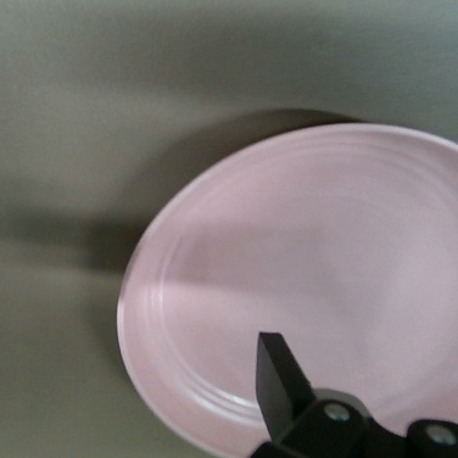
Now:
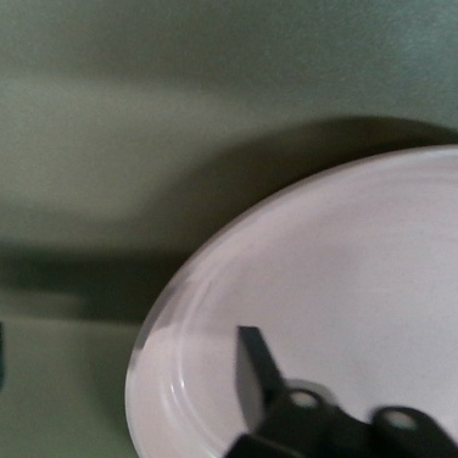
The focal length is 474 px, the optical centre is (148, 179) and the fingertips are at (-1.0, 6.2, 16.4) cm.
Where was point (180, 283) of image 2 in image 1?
[154, 237]
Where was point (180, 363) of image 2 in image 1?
[161, 305]
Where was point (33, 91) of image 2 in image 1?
[48, 95]
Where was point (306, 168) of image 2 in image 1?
[242, 146]
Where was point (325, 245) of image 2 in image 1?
[262, 205]
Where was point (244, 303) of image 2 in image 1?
[208, 255]
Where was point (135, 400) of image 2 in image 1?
[127, 340]
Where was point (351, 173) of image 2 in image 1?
[270, 146]
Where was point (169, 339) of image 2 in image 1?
[151, 284]
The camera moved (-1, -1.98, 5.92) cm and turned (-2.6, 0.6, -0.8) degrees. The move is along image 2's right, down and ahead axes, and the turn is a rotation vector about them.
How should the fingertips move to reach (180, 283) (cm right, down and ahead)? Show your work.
In image 1: (154, 237)
Lens distortion: small
Corrected for the turn = (154, 237) rotated by (2.6, -0.6, 0.8) degrees = (148, 215)
Disparity in y = 215 - 283 = -68 px
Pixels from centre = 215 - 179 = 36 px
Depth = (focal length × move down - pixels from centre × move ahead) / disparity = (474 × (-1.98) - 36 × 5.92) / (-68) = (-938.52 - 213.12) / (-68) = -1151.64 / (-68) = 16.9 cm
Right of the camera = (x - centre x) × depth / focal length = (180 - 148) × 16.9 / 474 = 1.1 cm
Down from the camera = (y - centre y) × depth / focal length = (283 - 179) × 16.9 / 474 = 3.7 cm
Offset = (right, down, depth) - fingertips = (1.1, 3.7, 16.9) - (-1.0, 6.2, 16.4) = (2.1, -2.5, 0.5) cm
Would closing now pinch that exact spot? no
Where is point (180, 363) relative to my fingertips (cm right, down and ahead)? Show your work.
In image 1: (161, 305)
Lens distortion: small
Corrected for the turn = (161, 305) rotated by (2.6, -0.6, 0.8) degrees = (154, 282)
Disparity in y = 282 - 363 = -81 px
Pixels from centre = 282 - 179 = 103 px
Depth = (focal length × move down - pixels from centre × move ahead) / disparity = (474 × (-1.98) - 103 × 5.92) / (-81) = (-938.52 - 609.76) / (-81) = -1548.28 / (-81) = 19.1 cm
Right of the camera = (x - centre x) × depth / focal length = (180 - 148) × 19.1 / 474 = 1.3 cm
Down from the camera = (y - centre y) × depth / focal length = (363 - 179) × 19.1 / 474 = 7.4 cm
Offset = (right, down, depth) - fingertips = (1.3, 7.4, 19.1) - (-1.0, 6.2, 16.4) = (2.3, 1.2, 2.7) cm
Would closing now pinch that exact spot? no
